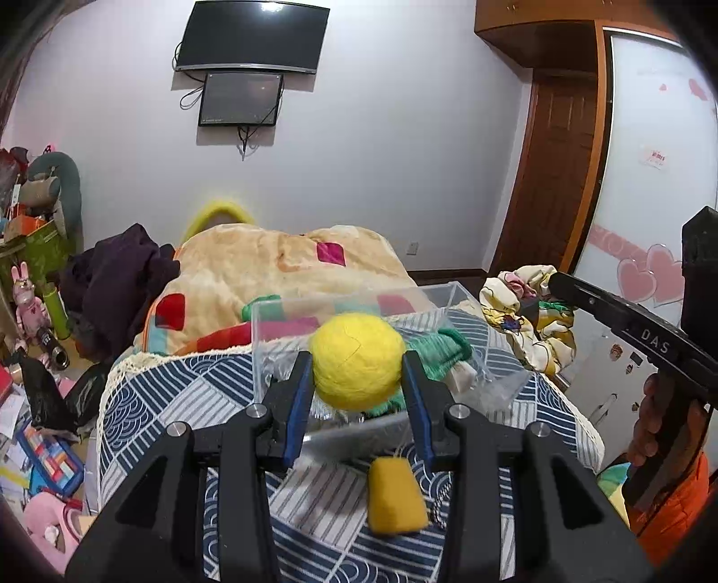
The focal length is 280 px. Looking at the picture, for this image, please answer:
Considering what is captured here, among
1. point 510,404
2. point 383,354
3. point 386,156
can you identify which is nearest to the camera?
point 383,354

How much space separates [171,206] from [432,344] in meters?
1.464

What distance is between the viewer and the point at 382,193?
5.302 feet

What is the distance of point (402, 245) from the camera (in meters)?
1.882

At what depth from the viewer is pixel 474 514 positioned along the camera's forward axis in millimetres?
39

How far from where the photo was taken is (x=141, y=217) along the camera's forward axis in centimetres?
108.5

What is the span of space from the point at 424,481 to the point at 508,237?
2.301 meters

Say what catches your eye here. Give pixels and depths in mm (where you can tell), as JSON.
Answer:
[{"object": "yellow felt block", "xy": [394, 497], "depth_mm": 158}, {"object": "cloth", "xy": [525, 314], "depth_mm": 153}, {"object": "yellow felt ball", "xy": [358, 361], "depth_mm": 108}, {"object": "clear plastic box", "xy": [269, 326]}]

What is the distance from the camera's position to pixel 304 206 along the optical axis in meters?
1.468

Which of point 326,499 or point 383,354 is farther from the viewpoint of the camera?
point 326,499

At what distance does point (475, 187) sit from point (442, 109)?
66.8 centimetres

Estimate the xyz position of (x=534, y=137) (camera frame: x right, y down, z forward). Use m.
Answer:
(1.404, -1.226, 1.635)

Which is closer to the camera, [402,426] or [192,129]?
[402,426]

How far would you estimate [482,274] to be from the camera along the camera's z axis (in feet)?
7.701

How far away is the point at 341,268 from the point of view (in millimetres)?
724

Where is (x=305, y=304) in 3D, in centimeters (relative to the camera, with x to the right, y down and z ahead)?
(-5.7, 1.5, 29.2)

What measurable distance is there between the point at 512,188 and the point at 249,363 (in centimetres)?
236.1

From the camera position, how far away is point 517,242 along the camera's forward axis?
196.9 centimetres
